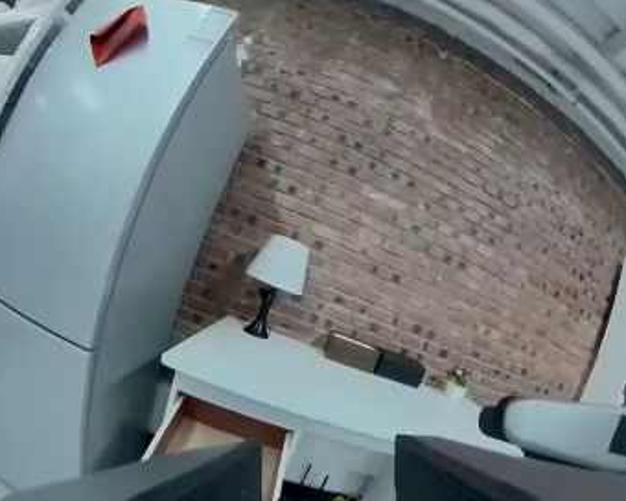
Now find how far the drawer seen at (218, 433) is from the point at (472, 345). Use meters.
1.185 m
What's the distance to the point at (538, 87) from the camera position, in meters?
1.336 m
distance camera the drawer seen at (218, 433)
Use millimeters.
638 mm
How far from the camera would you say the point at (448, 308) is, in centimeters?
118.3 cm
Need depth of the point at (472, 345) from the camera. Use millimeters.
1175 mm
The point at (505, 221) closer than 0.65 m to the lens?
no
